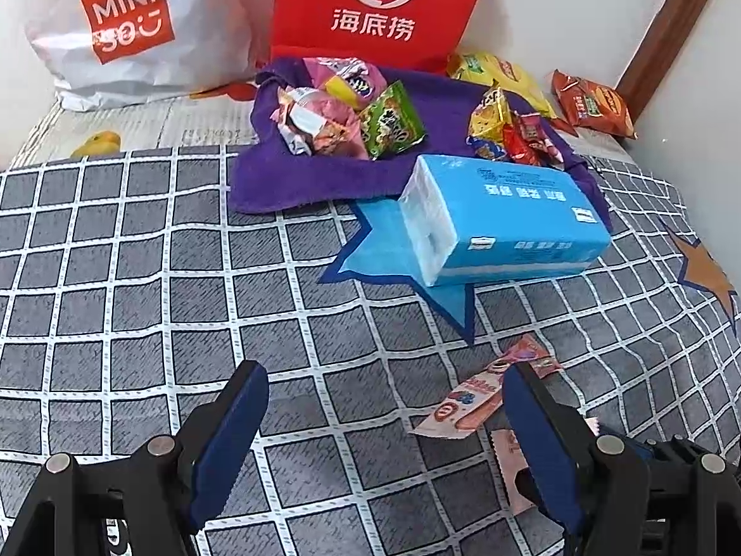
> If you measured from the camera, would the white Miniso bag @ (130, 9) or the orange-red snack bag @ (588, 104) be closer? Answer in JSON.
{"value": "white Miniso bag"}
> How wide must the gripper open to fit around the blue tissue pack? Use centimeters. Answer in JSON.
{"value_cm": 9.2}
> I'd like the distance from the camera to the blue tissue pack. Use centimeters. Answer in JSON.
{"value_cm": 24.9}
